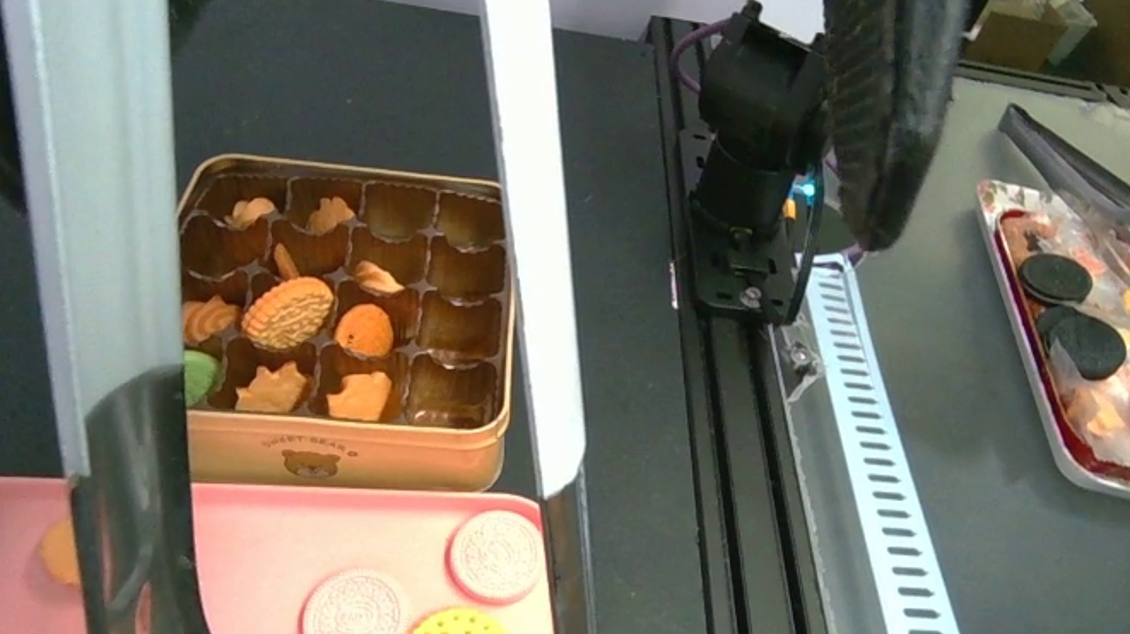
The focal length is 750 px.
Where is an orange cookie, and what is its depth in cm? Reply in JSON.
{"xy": [286, 317], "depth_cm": 36.1}
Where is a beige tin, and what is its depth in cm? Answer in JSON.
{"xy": [428, 226], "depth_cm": 42.1}
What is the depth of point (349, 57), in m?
0.609
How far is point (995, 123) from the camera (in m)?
0.711
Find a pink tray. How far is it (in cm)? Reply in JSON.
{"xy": [281, 535], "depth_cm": 33.9}
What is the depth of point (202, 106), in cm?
53.6
